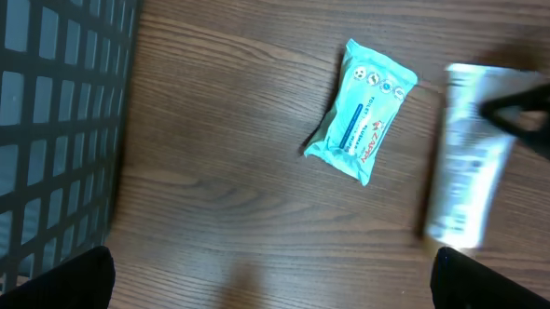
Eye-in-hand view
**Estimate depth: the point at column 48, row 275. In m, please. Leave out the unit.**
0.071

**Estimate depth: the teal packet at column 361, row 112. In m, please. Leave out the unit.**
0.306

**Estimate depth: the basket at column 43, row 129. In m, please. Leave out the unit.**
0.174

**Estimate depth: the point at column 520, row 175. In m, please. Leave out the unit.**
0.354

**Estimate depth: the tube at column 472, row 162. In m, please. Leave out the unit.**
0.320

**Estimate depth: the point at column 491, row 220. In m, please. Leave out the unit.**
0.361

